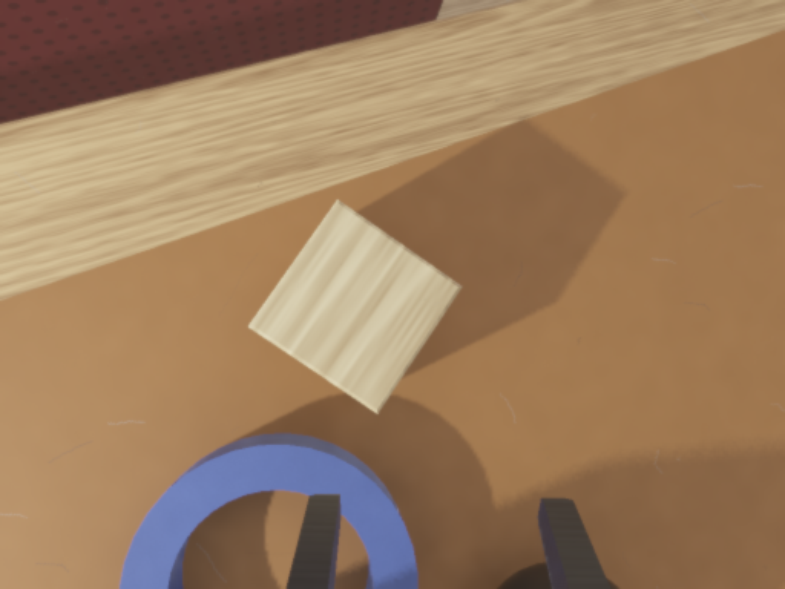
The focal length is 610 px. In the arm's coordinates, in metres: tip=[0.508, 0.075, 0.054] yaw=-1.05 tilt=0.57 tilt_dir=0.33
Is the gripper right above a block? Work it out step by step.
Block: at (356, 307)
Spot straight below the gripper: (380, 414)
Error right in the image ≈ -0.014 m
Error up in the image ≈ 0.044 m
Image right, in the arm's axes = (cos(yaw), sin(yaw)) = (cos(-1.05), sin(-1.05)) = (0.498, -0.867)
Image up, in the arm's axes = (-sin(yaw), cos(yaw)) = (0.867, 0.498)
Move = error right × image right + error up × image up = -0.014 × (0.498, -0.867) + 0.044 × (0.867, 0.498) = (0.031, 0.034) m
New position = tip + move = (0.508, 0.075) + (0.031, 0.034) = (0.539, 0.109) m
Distance to move = √(0.031² + 0.034²) = 0.046 m
Lined up (within 0.02 m)? 0.046 ≥ 0.02, so no
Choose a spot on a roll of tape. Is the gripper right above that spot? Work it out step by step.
Roll of tape: at (272, 471)
Spot straight below the gripper: (380, 414)
Error right in the image ≈ -0.044 m
Error up in the image ≈ -0.018 m
Image right, in the arm's axes = (cos(yaw), sin(yaw)) = (cos(-1.05), sin(-1.05)) = (0.498, -0.867)
Image up, in the arm's axes = (-sin(yaw), cos(yaw)) = (0.867, 0.498)
Move = error right × image right + error up × image up = -0.044 × (0.498, -0.867) + (-0.018) × (0.867, 0.498) = (-0.038, 0.029) m
New position = tip + move = (0.508, 0.075) + (-0.038, 0.029) = (0.470, 0.104) m
Distance to move = √((-0.038)² + 0.029²) = 0.048 m
Lined up (within 0.02 m)? 0.048 ≥ 0.02, so no
